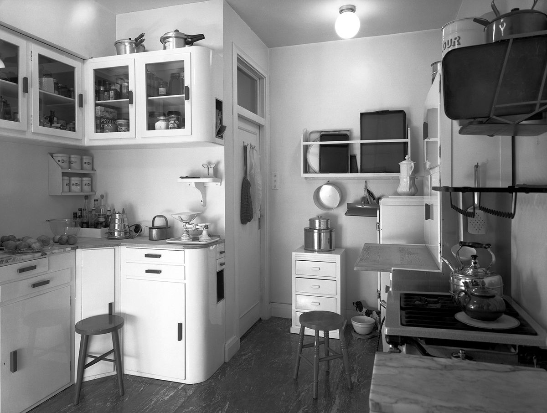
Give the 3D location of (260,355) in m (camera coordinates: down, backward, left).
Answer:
(1.19, -3.19, 0.10)

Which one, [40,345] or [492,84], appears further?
[40,345]

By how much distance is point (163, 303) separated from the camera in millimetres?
2760

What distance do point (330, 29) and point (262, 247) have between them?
2157 millimetres

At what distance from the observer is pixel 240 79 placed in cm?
366

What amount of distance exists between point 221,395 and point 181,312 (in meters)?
0.59

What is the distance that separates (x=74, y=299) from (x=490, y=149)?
2.67 metres

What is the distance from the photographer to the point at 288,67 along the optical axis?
4.05m

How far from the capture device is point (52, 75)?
2797 millimetres

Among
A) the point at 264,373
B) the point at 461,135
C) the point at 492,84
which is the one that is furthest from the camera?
the point at 264,373

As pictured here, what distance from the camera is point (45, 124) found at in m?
2.73

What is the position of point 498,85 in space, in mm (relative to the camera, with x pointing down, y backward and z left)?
(-345, -1145, -645)

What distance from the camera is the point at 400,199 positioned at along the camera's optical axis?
318 cm

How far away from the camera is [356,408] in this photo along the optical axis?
2.40m

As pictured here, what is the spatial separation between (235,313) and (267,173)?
1.47 meters

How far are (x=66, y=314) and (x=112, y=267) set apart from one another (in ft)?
1.36

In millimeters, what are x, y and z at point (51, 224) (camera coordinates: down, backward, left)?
(132, -2930, 1627)

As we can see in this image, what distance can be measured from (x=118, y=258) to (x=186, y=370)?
3.03ft

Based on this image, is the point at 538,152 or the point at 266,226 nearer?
the point at 538,152

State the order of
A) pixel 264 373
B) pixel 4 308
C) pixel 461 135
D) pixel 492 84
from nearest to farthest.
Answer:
pixel 492 84 → pixel 461 135 → pixel 4 308 → pixel 264 373

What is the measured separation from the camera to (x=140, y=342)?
283 centimetres

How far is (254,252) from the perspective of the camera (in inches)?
152

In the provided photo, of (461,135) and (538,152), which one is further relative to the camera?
(461,135)
